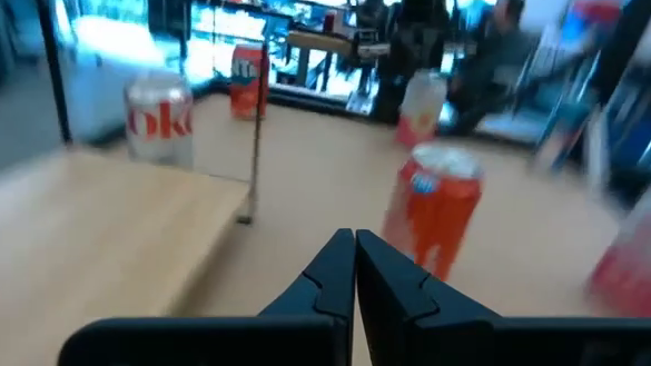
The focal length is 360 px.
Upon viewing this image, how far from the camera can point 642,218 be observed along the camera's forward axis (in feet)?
1.080

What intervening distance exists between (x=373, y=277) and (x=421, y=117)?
23.34 inches

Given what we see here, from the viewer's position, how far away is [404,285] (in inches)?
2.76

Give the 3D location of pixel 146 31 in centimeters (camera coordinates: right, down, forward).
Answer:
(-177.3, -149.7, 350.7)

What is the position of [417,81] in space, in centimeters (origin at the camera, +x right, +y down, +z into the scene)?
(15.8, -17.3, 61.9)

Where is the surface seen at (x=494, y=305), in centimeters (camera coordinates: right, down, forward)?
(15.8, 11.5, 33.8)

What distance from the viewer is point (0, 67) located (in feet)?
8.776

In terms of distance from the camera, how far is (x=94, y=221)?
0.266m

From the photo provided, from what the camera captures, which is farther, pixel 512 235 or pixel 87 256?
pixel 512 235

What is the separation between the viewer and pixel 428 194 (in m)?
0.273

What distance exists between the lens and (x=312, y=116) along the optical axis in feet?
2.499

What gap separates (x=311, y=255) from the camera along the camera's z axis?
359mm

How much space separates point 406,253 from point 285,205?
0.182 meters

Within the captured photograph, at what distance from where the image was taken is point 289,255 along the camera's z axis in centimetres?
35.4

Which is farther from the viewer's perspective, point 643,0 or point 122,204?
point 643,0

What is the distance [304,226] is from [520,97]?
1.906 feet

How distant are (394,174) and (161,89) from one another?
35.2 cm

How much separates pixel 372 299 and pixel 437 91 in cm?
59.2

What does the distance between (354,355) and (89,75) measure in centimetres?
390.5

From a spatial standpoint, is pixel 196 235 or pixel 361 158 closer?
pixel 196 235

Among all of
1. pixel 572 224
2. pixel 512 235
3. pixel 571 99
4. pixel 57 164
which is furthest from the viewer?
pixel 571 99

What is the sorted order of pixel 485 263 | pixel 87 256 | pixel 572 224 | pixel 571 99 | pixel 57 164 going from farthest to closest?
1. pixel 571 99
2. pixel 572 224
3. pixel 485 263
4. pixel 57 164
5. pixel 87 256

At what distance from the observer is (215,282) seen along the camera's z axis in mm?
306
